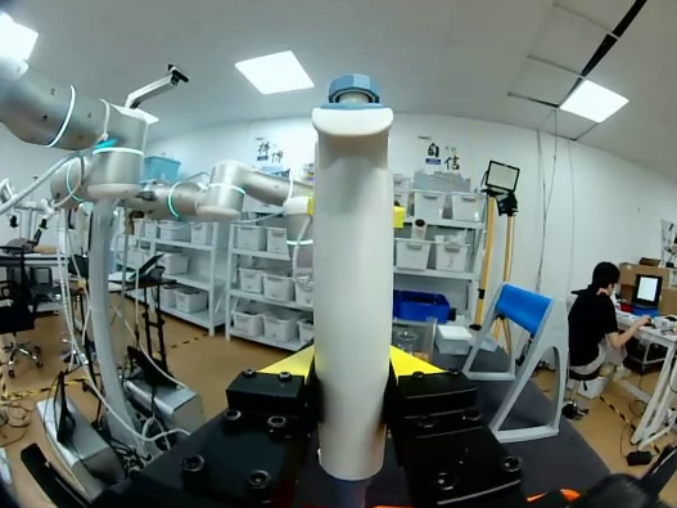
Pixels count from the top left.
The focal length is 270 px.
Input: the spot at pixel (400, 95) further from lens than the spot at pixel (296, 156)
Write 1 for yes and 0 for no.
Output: 0
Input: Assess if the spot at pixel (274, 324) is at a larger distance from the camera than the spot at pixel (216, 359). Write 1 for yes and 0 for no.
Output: 1
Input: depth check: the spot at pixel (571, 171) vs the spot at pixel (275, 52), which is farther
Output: spot at pixel (571, 171)
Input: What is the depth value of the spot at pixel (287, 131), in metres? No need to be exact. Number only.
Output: 3.0
